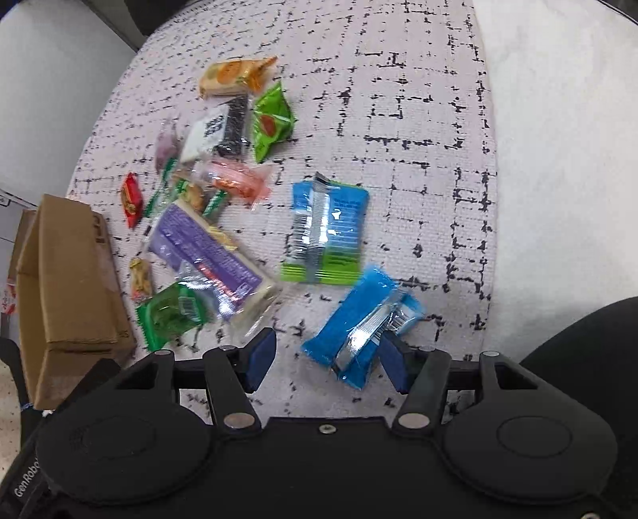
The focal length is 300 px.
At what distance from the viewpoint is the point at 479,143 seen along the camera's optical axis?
0.18 m

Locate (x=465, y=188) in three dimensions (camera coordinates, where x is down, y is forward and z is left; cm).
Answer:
(-4.9, 17.6, -9.1)

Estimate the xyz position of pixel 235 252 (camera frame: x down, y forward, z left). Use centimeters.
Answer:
(-0.7, 19.3, 6.2)

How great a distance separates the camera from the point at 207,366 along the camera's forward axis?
8.2 centimetres

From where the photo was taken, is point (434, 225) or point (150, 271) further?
point (150, 271)

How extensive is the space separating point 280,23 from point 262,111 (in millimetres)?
191

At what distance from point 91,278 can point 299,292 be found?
21.7 cm

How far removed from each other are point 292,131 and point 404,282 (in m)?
0.15

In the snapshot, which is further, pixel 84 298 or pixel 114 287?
pixel 114 287

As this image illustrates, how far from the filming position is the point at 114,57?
0.93 metres

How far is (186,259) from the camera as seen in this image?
0.19m

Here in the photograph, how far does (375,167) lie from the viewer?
0.639 ft

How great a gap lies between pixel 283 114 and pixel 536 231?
207mm

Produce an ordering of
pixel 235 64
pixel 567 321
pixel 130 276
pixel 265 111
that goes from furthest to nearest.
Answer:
1. pixel 130 276
2. pixel 235 64
3. pixel 265 111
4. pixel 567 321

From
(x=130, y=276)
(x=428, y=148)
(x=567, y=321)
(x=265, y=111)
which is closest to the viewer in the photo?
(x=567, y=321)

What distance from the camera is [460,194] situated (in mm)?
176

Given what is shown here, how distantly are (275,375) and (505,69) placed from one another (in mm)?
309

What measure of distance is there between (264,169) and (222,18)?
0.34 m

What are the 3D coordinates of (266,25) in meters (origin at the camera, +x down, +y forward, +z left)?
(-0.304, 0.284, 0.078)

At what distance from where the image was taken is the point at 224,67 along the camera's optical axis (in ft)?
0.81

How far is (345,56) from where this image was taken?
0.744 feet

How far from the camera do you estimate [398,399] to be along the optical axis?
6.40 inches

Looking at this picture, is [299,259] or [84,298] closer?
[299,259]
